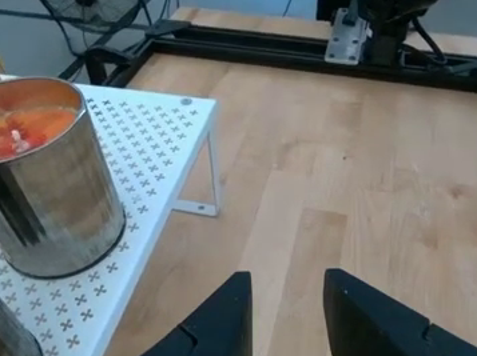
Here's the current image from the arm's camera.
fingertip distance (the round candle jar located at (14, 139)): 18.1 cm
